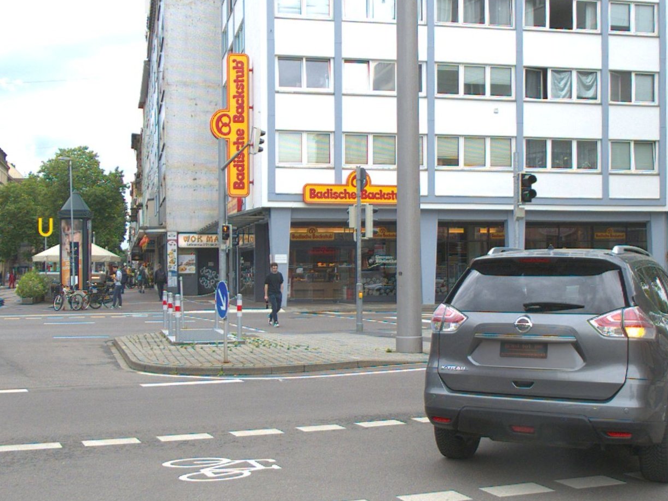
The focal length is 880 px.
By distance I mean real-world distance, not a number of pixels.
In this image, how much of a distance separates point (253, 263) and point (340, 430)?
106ft

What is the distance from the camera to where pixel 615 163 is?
126ft

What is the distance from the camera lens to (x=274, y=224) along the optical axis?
3495cm

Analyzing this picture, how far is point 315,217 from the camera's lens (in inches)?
1400

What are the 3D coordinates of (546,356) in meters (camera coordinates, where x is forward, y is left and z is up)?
(6.09, -1.46, -0.69)

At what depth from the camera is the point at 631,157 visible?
126 ft

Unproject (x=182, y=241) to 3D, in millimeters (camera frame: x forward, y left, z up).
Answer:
(48068, 8263, 460)

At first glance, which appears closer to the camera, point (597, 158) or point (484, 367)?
point (484, 367)

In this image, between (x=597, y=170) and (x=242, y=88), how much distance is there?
15.4m

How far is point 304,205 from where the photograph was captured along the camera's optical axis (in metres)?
35.0

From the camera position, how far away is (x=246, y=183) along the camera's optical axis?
120 ft

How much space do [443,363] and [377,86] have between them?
99.7 ft

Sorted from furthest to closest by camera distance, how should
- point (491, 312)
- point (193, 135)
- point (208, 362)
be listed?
point (193, 135) → point (208, 362) → point (491, 312)

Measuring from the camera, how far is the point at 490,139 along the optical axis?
121ft

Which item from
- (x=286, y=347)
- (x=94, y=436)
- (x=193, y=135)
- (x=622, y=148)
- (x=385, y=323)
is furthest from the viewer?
(x=193, y=135)

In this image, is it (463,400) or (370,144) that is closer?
(463,400)

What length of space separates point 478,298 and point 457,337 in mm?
761

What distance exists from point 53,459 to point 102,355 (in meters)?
10.4

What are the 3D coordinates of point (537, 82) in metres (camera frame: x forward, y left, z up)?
(37.92, -8.60, 6.77)

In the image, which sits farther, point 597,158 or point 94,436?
point 597,158

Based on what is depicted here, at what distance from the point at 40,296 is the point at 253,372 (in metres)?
34.9

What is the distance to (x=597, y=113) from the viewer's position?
3798 centimetres

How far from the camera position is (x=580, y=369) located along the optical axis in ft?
19.4
